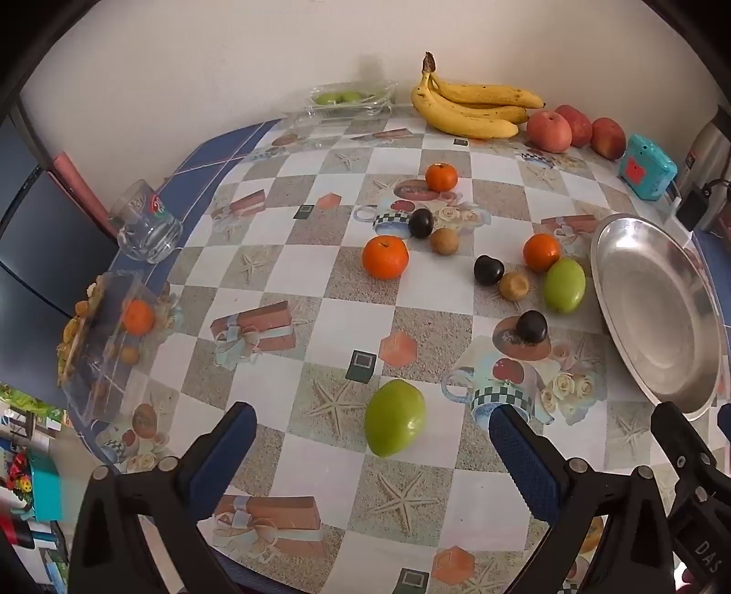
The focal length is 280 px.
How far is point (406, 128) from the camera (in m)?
0.362
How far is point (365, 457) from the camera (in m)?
0.186
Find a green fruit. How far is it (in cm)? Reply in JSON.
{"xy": [395, 422], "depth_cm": 16.3}
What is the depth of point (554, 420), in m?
0.171
